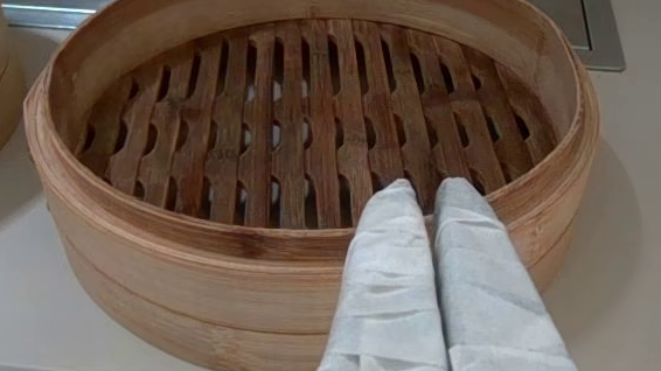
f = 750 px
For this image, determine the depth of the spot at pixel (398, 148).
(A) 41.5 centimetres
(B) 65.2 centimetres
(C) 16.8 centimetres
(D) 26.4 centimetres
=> (A)
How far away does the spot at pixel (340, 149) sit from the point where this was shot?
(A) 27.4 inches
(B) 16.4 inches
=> (B)
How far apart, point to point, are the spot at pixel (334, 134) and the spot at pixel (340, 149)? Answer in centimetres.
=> 1.6 centimetres
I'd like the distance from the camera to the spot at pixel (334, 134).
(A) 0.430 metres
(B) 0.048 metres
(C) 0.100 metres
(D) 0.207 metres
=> (A)
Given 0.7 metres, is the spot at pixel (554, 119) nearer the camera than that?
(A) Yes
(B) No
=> (A)
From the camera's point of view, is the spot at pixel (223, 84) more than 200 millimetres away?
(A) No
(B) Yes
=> (B)
